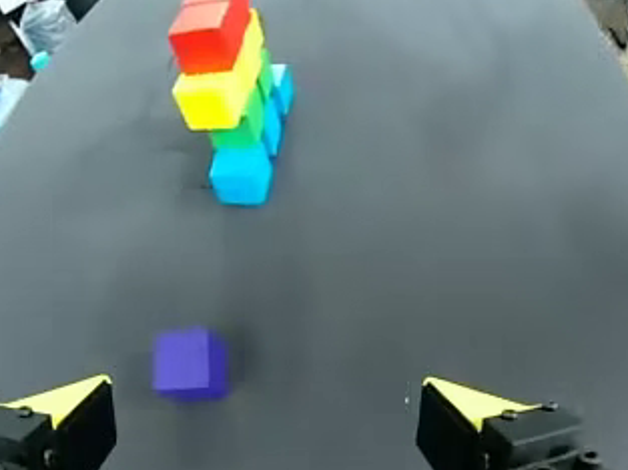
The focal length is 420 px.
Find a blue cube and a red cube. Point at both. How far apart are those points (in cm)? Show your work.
Blue cube: at (241, 169), depth ≈ 26.0 cm
Red cube: at (207, 31), depth ≈ 20.0 cm
Offset in the image plane ≈ 6.7 cm
Depth offset = 26.0 − 20.0 = 6.0 cm
Total distance = √(offset in the image plane² + depth offset²) = √(6.7² + 6.0²) = 9.0 cm
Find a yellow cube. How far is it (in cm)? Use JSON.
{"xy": [211, 101], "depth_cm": 22.2}
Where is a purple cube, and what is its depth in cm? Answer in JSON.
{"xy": [189, 362], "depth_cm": 20.0}
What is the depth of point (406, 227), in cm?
24.8
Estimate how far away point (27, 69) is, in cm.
185.0
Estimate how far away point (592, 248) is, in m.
0.209
